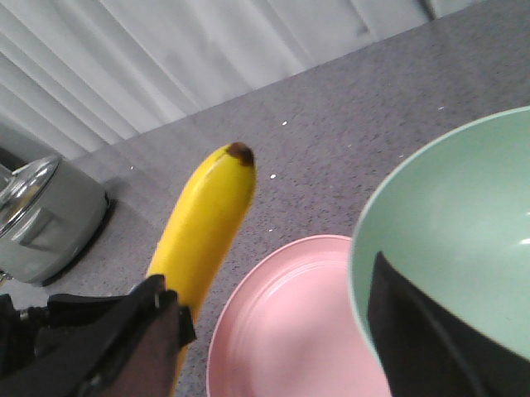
fingertips to the plate located at (x=306, y=330) - 27.1 centimeters
the banana located at (x=207, y=222) side relative to gripper (left/right) - Left
the banana located at (x=207, y=222) along-axis distance ahead of gripper - 11.1 centimeters
